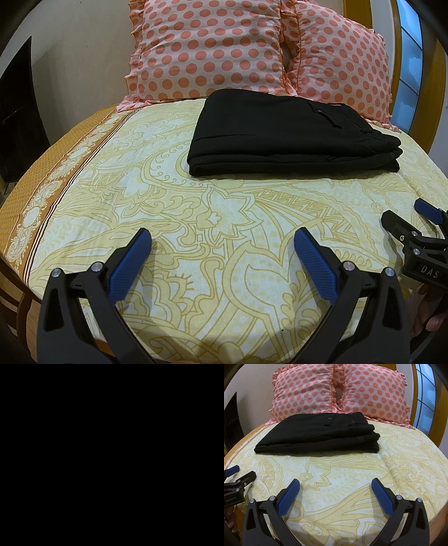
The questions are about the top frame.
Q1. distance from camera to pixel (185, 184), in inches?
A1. I'd say 6in.

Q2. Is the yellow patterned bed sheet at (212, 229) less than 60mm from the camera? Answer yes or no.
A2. no

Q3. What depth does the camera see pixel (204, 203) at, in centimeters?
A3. It's 14cm away.

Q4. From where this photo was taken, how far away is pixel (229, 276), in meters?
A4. Close to 0.10m.

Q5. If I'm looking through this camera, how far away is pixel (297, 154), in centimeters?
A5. About 16cm from the camera.

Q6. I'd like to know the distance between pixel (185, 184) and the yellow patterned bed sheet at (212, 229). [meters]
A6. approx 0.06m

